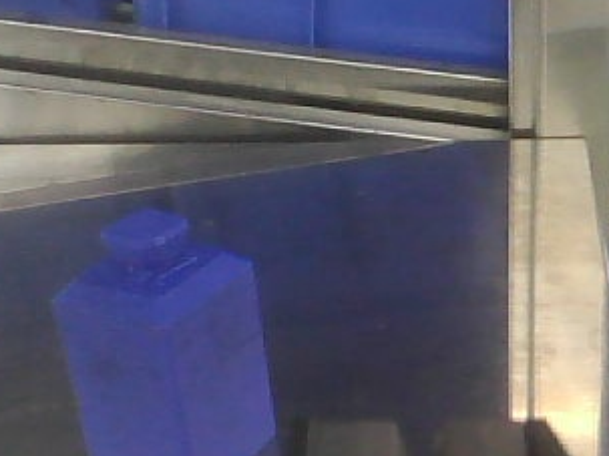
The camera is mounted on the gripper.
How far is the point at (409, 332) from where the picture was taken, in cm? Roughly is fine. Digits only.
40
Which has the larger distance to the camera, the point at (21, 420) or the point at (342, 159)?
point at (342, 159)
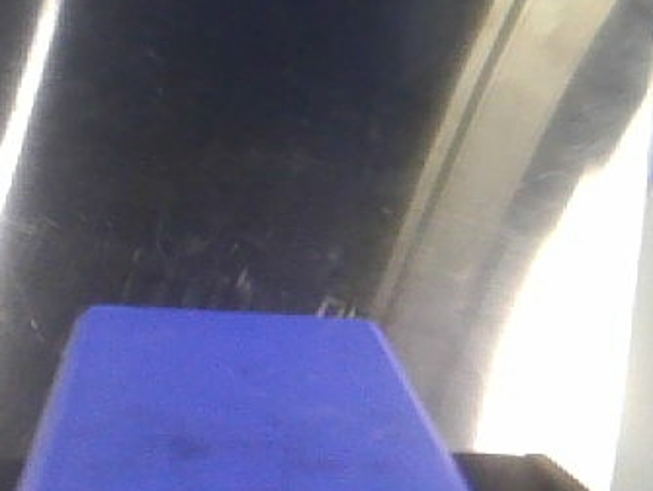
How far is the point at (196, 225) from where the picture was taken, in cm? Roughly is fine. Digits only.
31
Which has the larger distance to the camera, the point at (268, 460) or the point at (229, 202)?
point at (229, 202)
